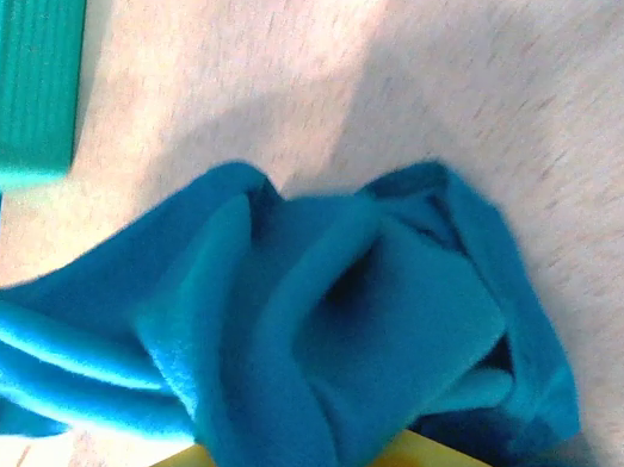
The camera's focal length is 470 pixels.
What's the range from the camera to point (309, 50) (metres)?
Its depth is about 0.385 m.
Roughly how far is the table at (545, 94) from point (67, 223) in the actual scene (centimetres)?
Roughly 52.2 cm.
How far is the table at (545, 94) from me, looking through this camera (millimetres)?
Around 279 mm.
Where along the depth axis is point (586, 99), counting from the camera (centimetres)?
Maybe 26.6 cm.
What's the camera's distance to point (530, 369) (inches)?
It's roughly 9.3 in from the lens.
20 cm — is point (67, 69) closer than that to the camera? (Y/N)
N
